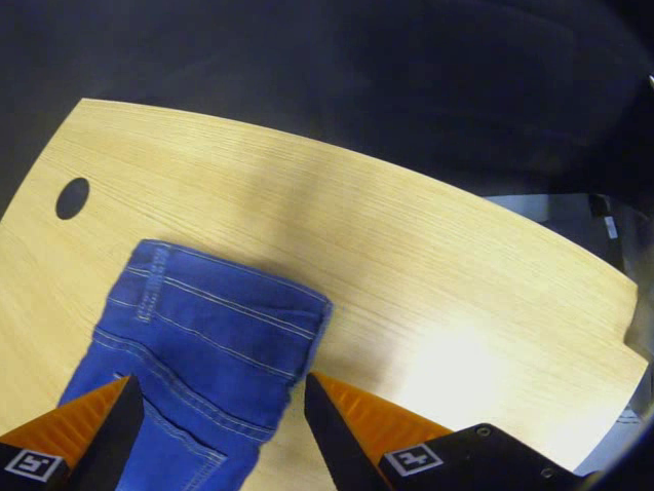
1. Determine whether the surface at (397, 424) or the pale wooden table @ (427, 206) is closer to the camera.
the surface at (397, 424)
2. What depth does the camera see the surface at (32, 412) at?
about 7.6 inches
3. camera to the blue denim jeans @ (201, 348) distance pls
about 7.7 inches
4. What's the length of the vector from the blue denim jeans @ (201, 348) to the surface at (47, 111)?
about 14.3 inches
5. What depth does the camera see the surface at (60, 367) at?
about 8.3 inches
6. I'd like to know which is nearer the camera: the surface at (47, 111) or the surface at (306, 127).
the surface at (47, 111)
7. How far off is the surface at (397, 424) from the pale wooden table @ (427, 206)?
about 6.8 inches
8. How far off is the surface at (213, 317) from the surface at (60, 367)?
about 7.1 inches
